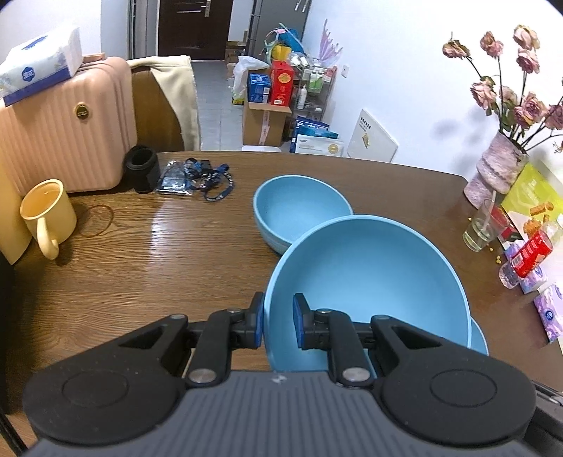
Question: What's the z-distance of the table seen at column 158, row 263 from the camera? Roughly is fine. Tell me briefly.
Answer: Around 0.36 m.

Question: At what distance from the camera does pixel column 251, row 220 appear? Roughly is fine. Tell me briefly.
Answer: Roughly 0.45 m from the viewpoint.

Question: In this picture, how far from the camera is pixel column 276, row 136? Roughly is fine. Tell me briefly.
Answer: 1.95 m.

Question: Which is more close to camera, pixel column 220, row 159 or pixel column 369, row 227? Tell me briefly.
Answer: Pixel column 369, row 227, it seems.

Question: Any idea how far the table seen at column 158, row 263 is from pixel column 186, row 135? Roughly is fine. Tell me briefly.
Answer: Roughly 0.43 m in a straight line.

